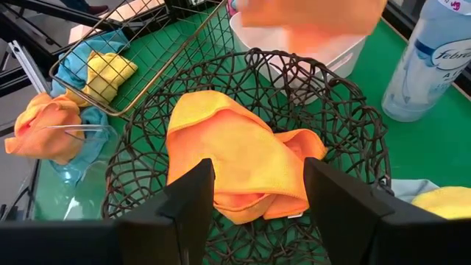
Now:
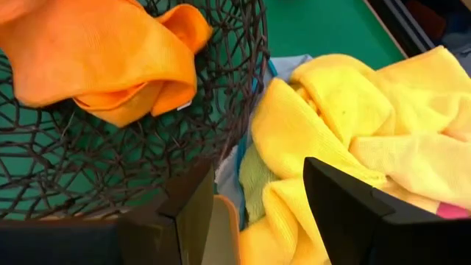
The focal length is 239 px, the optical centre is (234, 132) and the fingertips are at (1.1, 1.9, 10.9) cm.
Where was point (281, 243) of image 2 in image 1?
out of view
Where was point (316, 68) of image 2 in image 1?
[445, 204]
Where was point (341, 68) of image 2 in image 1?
out of view
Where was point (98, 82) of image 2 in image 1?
[228, 186]
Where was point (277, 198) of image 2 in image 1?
out of view
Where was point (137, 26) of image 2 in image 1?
[266, 146]
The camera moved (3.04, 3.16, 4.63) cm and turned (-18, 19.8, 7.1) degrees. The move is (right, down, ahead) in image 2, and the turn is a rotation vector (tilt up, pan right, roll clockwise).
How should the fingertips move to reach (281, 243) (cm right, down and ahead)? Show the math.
Same point in image 1: out of view, so can't triangulate
Estimated depth ≈ 18.6 cm
Right of the camera = (x - centre x) * depth / focal length = (281 - 234) * 18.6 / 239 = 3.7 cm
Down from the camera = (y - centre y) * depth / focal length = (243 - 132) * 18.6 / 239 = 8.6 cm
Offset = (right, down, depth) - fingertips = (3.7, 8.6, 18.6) - (1.1, 1.9, 10.9) = (2.6, 6.7, 7.7) cm
Would closing now pinch that exact spot? no
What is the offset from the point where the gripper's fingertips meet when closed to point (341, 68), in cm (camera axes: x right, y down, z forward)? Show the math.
Same point in image 1: out of view, so can't triangulate
Estimated depth ≈ 23.0 cm
Right of the camera = (x - centre x) * depth / focal length = (341 - 234) * 23.0 / 239 = 10.3 cm
Down from the camera = (y - centre y) * depth / focal length = (68 - 132) * 23.0 / 239 = -6.2 cm
Offset = (right, down, depth) - fingertips = (10.3, -6.2, 23.0) - (1.1, 1.9, 10.9) = (9.2, -8.1, 12.1) cm
Would closing now pinch that exact spot? no
